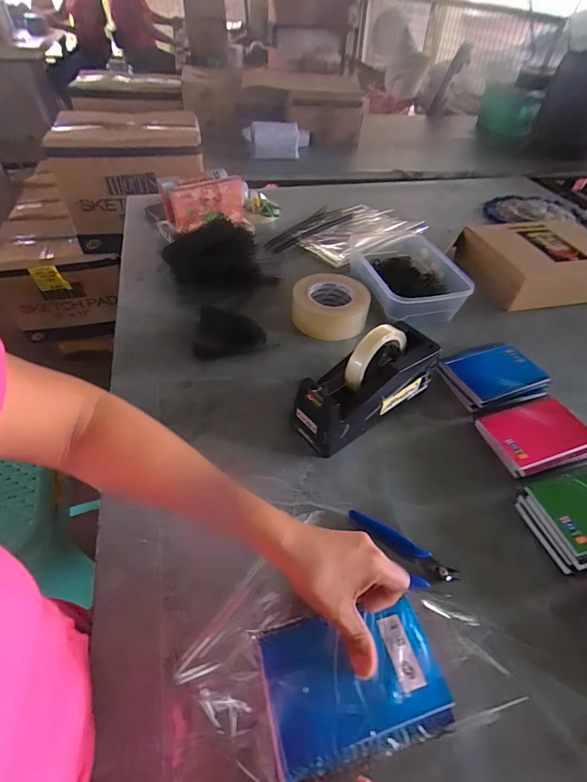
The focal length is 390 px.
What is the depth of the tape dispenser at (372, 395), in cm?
50.3
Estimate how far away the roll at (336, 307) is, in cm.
67.9
